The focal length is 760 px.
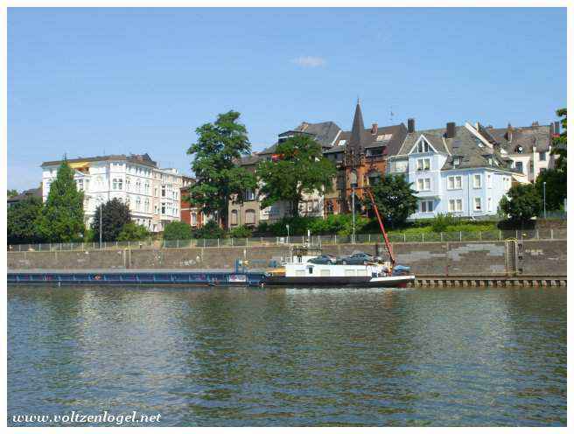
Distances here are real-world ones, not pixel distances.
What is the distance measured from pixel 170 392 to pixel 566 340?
21220mm

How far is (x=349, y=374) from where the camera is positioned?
107 feet

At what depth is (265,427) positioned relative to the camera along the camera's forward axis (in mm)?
25141

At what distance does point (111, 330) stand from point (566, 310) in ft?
99.9

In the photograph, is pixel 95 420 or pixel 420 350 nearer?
pixel 95 420

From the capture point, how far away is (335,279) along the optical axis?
77.6 m

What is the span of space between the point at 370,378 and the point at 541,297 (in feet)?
116

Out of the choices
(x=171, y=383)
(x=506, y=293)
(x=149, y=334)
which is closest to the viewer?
(x=171, y=383)

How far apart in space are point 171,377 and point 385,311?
83.0 ft

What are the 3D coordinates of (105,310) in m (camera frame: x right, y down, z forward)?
(-14.42, 7.40, 60.28)

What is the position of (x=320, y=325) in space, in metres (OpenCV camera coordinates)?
(2.12, 6.81, 47.81)

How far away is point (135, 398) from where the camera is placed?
95.9 feet

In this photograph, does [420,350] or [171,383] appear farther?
[420,350]

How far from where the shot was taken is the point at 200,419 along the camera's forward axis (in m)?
26.3

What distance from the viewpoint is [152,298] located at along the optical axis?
70000 millimetres

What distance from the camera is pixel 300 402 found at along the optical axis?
92.6 feet

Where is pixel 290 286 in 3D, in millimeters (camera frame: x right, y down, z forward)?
(321, 7284, 79500)

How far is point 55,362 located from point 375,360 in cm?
1533

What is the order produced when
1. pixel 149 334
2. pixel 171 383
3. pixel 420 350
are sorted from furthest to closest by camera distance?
pixel 149 334 → pixel 420 350 → pixel 171 383

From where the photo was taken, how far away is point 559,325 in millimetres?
44844

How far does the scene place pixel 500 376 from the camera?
31750 mm

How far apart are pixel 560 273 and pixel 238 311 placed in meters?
37.4
